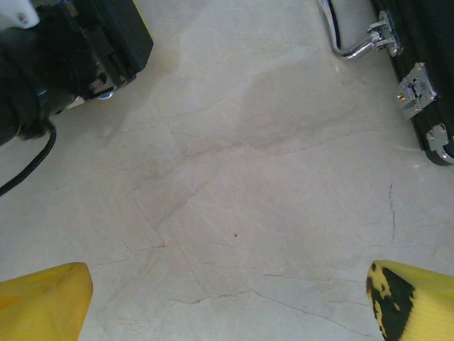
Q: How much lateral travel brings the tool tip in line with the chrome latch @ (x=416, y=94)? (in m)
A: right 0.126
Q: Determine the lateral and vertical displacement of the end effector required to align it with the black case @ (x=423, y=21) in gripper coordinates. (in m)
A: right 0.120, up 0.080
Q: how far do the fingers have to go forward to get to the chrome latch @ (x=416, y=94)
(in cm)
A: 11.9
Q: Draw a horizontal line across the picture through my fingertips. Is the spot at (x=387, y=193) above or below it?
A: above
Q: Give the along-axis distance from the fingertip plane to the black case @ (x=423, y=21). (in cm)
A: 12.5
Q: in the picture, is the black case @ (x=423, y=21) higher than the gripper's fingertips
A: yes
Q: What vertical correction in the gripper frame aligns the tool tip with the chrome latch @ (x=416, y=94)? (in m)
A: up 0.038
